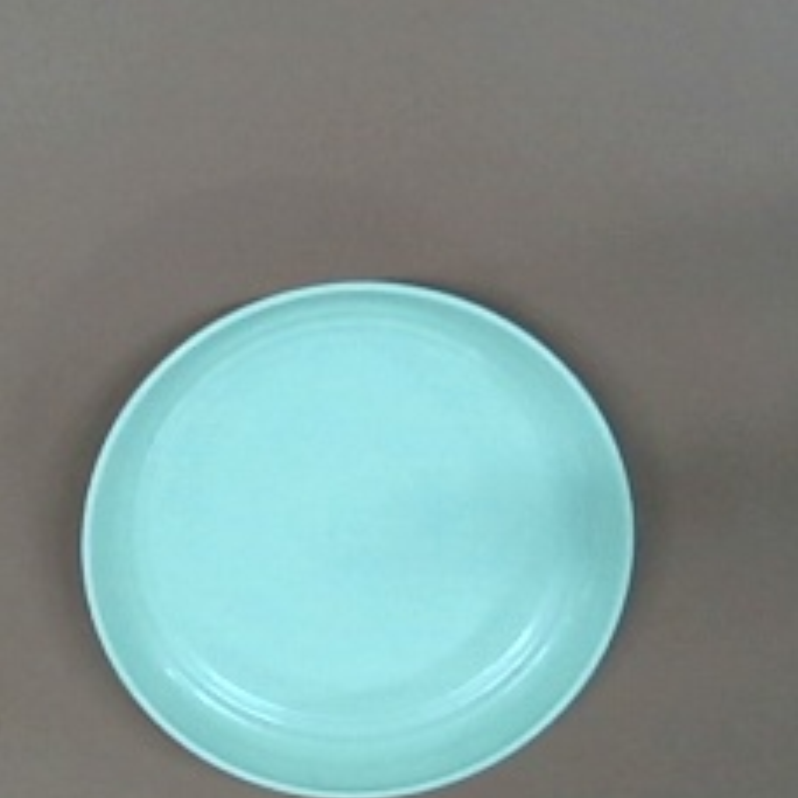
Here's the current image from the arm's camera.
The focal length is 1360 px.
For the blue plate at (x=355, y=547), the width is 19.7 cm.
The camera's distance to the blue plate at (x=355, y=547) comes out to 50.8 cm.
